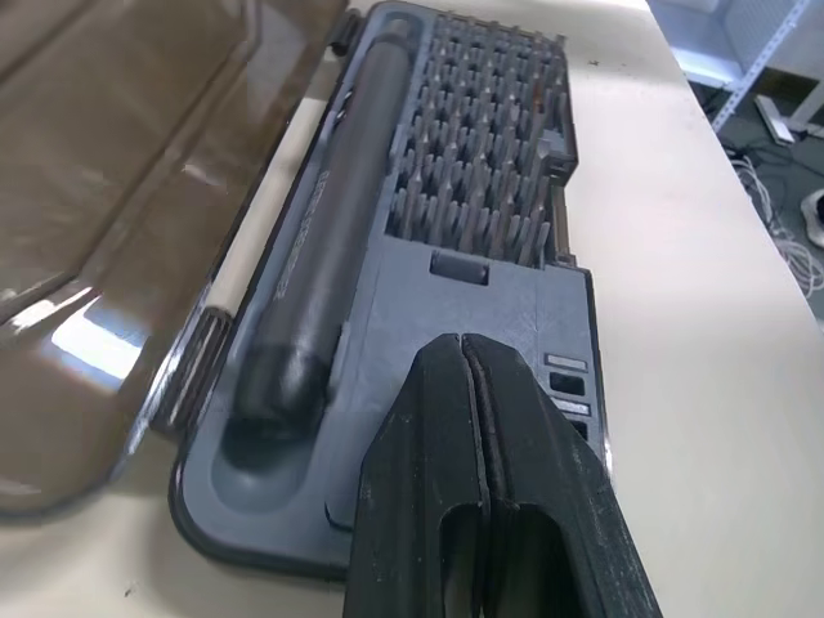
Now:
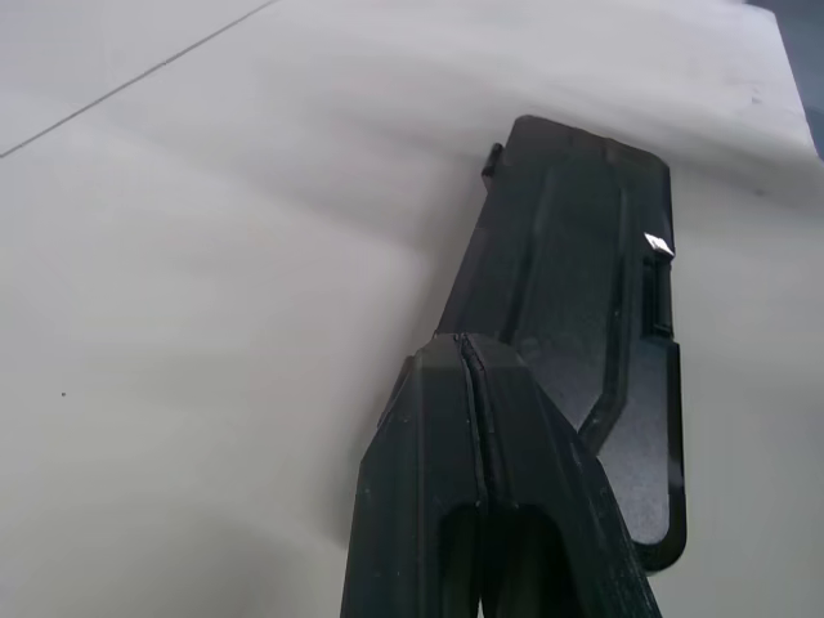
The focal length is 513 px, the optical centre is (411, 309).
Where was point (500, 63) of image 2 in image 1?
out of view
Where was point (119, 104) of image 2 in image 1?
out of view
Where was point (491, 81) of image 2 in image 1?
out of view
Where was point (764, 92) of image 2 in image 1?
out of view
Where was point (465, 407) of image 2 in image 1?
on the gripper
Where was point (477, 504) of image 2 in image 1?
on the gripper
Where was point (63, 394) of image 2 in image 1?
out of view
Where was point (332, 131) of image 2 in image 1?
out of view
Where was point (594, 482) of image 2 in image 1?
on the gripper
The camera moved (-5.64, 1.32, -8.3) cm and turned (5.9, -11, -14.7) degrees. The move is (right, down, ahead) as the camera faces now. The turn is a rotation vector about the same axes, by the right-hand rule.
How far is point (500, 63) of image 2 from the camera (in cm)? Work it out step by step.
Same point in image 1: out of view, so can't triangulate
Estimated depth ≈ 34.5 cm
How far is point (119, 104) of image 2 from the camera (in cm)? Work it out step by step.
Same point in image 1: out of view, so can't triangulate
Estimated depth ≈ 25.1 cm
